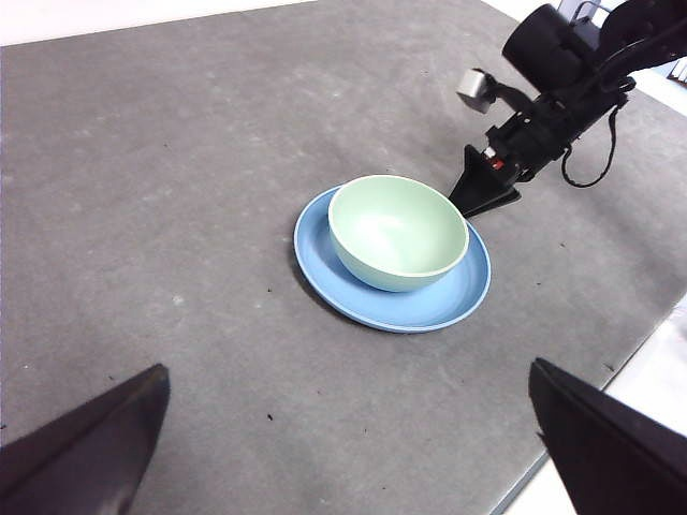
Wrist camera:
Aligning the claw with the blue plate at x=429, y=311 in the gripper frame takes 2.9 inches right and 5.4 inches down.
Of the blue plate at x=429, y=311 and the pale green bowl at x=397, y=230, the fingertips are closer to the blue plate.
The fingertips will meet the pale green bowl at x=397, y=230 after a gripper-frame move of 1.9 inches right, 3.4 inches down and 15.9 inches forward.
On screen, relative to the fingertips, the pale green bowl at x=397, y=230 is higher.
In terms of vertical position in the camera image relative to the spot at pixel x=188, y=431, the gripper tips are further up.
